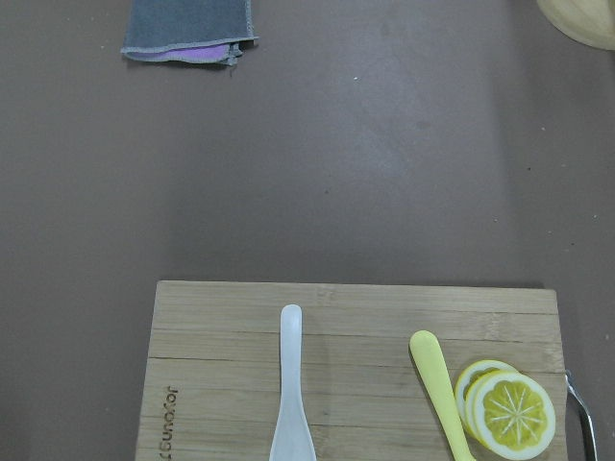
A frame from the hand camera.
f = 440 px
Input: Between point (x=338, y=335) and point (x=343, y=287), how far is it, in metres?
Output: 0.039 metres.
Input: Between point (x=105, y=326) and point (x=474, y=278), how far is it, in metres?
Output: 0.321 metres.
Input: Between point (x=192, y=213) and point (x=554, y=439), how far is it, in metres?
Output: 0.345 metres.
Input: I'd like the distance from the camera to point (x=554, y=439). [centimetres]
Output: 32.7 centimetres.
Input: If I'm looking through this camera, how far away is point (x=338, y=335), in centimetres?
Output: 35.6 centimetres.
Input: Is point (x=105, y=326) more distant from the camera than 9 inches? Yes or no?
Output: Yes.
